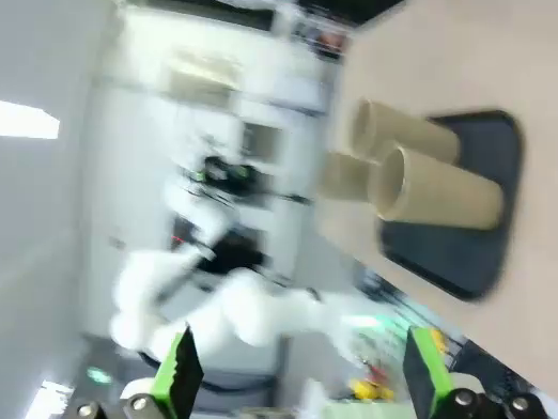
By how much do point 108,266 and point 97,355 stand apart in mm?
1025

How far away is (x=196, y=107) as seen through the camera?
4086 millimetres

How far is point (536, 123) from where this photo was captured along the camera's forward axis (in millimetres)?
394

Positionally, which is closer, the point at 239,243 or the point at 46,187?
the point at 46,187

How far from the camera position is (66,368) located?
11.136 feet

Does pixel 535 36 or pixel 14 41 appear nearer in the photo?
pixel 535 36

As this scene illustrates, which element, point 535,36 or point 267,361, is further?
point 267,361

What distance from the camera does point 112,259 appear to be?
4.04 meters

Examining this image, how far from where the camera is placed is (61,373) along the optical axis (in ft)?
10.59

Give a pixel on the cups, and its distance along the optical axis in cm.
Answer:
(440, 192), 40.9 cm

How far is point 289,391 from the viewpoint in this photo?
4011 mm

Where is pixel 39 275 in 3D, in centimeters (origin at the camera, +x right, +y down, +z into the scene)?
(-204.6, 52.9, 283.5)

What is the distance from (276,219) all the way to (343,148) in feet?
10.71

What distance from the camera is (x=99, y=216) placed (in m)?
3.99

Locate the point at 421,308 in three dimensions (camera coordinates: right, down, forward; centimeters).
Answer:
(31.9, 22.0, 80.8)

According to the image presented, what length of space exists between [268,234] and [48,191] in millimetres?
2345

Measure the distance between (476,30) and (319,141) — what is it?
384.2cm

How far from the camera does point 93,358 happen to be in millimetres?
3777
